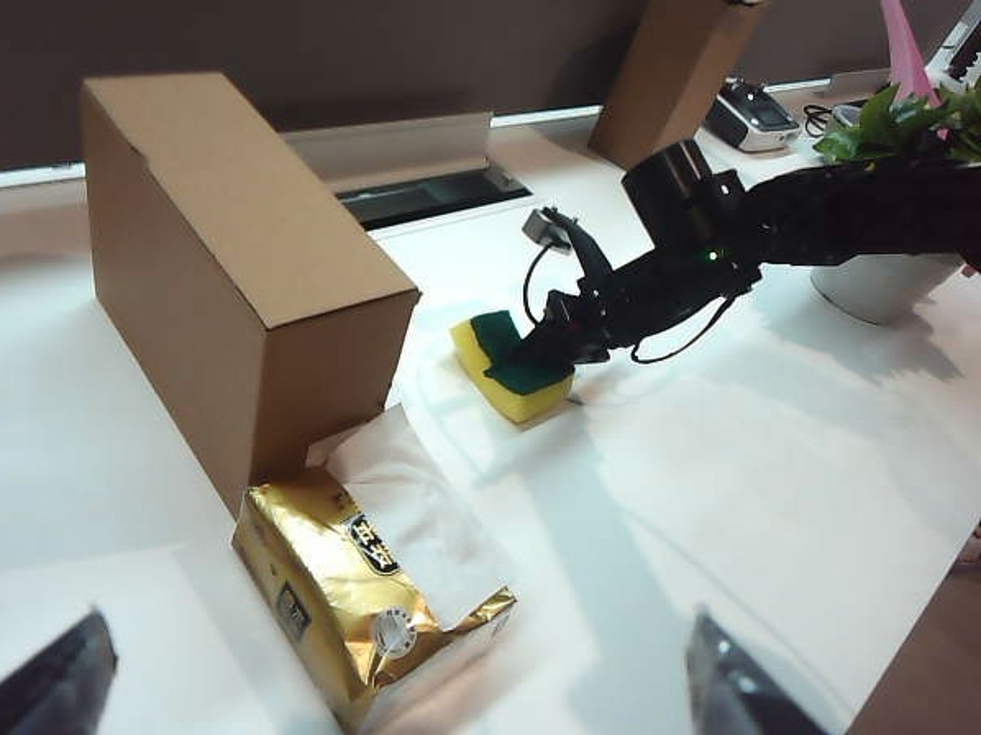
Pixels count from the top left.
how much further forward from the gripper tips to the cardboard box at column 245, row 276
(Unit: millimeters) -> 270 millimeters
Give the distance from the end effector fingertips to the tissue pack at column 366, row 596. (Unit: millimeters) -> 306 millimeters
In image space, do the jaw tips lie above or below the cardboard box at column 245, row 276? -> Below
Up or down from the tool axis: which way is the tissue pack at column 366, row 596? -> Down
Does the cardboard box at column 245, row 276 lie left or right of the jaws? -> Left
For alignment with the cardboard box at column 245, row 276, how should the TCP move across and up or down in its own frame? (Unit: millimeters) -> 104 millimeters left / 69 millimeters down
